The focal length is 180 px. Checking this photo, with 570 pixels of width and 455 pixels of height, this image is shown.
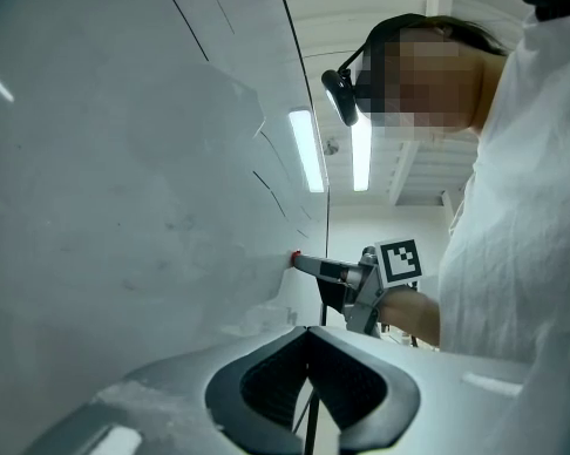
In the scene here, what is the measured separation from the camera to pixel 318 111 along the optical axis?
1.60m

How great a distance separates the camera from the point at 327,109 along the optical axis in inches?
61.26

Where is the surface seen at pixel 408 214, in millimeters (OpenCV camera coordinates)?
(2048, -237, 2549)

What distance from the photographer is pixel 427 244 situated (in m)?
2.26

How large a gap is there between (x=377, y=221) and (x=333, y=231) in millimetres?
741

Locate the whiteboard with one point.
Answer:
(96,165)

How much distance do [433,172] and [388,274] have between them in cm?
280.2

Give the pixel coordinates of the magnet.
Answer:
(293,257)

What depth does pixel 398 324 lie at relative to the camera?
20.4 cm

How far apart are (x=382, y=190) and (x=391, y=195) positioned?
0.16 meters

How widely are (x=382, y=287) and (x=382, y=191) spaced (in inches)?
113.69

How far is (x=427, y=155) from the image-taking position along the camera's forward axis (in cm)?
177.8

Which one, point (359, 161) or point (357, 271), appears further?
point (359, 161)

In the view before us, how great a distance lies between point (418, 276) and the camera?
7.97 inches

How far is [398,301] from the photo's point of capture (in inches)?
8.13

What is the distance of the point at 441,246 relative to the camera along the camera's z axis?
7.145ft

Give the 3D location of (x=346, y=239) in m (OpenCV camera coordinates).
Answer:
(0.955, 0.190, 2.640)
